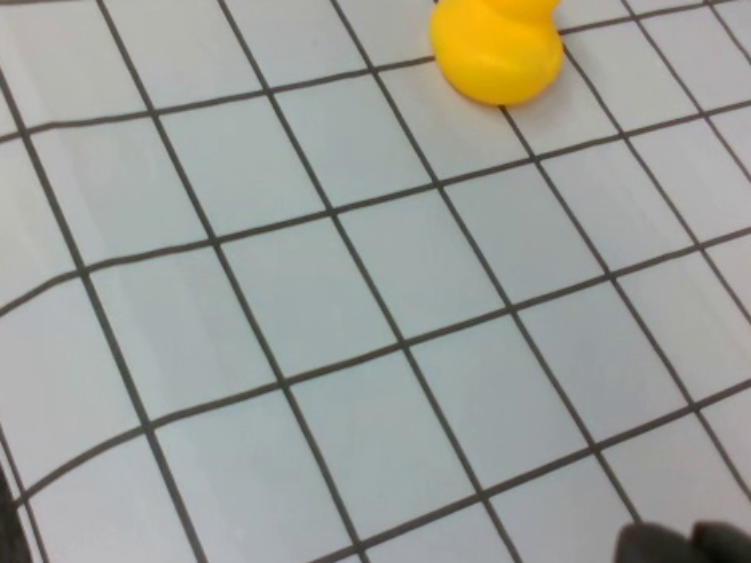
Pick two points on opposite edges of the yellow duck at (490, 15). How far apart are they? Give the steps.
True size ≈ 3.9 cm
Endpoints: (433, 11), (552, 20)
Size in the image = sqrt((552 - 433)^2 + (20 - 11)^2) = 119 px
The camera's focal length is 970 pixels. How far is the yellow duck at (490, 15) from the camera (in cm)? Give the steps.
Depth = focal length * true size / size in the image = 970 * 3.9 / 119 = 31.8 cm
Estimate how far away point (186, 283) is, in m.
0.26
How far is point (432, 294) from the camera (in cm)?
28.2
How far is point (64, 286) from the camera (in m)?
0.25
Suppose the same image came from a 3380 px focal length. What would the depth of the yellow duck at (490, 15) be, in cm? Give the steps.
Depth = focal length * true size / size in the image = 3380 * 3.9 / 119 = 110.8 cm
